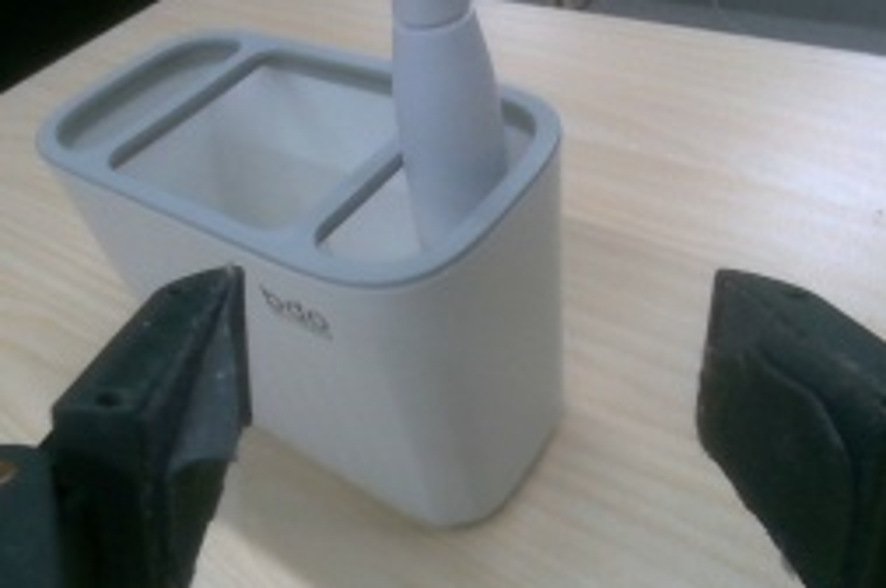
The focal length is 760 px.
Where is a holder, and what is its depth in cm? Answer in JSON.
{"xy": [400, 337], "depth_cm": 16.6}
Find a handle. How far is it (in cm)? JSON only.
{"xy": [435, 57], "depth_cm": 15.1}
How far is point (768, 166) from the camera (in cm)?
33.1
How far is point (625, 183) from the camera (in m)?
0.338
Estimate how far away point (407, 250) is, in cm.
19.0
